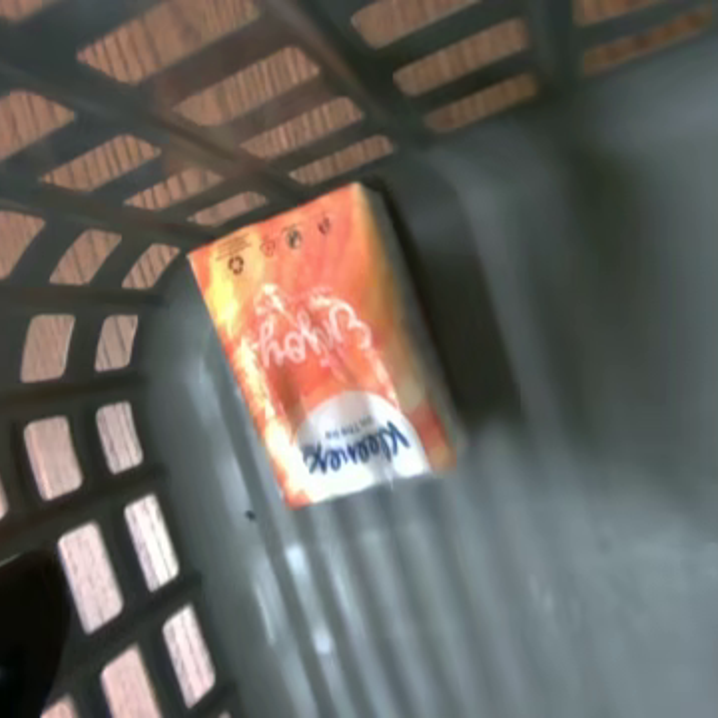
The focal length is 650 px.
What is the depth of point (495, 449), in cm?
18.7
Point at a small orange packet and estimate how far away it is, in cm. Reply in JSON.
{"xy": [302, 278], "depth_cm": 16.3}
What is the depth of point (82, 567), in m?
0.164
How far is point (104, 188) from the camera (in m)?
0.139
